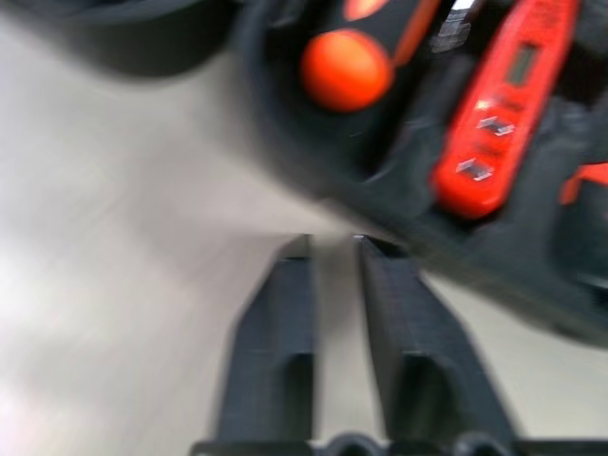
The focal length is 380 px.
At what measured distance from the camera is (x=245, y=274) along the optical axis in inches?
3.84

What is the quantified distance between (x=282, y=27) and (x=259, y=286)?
6.4 centimetres

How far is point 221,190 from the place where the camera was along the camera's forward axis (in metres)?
0.102

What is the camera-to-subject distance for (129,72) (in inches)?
4.04

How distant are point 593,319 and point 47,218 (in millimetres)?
134

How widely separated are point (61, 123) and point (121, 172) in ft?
0.069

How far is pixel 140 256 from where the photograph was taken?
0.095 meters

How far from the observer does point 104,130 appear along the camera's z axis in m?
0.101

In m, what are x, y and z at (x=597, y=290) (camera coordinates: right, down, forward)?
(0.070, 0.014, 0.088)

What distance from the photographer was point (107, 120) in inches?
4.00

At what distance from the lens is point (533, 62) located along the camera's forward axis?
9.3 cm

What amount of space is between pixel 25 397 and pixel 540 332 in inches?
5.21

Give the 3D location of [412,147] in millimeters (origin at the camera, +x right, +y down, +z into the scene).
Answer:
(26, -20, 91)

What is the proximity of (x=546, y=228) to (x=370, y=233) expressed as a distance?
43mm

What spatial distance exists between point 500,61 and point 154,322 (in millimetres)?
107

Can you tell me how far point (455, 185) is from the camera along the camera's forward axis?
8.6 centimetres

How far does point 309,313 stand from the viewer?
0.066 m

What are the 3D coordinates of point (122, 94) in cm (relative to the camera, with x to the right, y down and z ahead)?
(-5.0, -3.8, 10.3)
